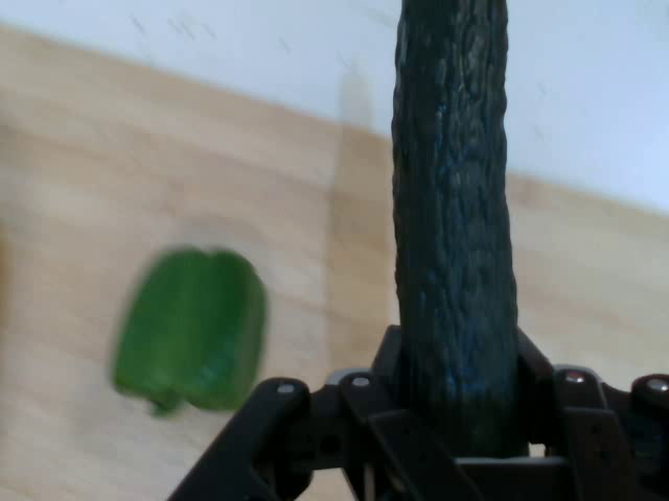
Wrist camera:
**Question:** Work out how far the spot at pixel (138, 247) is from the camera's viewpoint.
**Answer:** around 36.6 centimetres

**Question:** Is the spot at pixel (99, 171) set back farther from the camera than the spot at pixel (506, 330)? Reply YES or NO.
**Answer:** YES

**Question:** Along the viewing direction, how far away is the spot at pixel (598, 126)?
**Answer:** around 36.9 centimetres

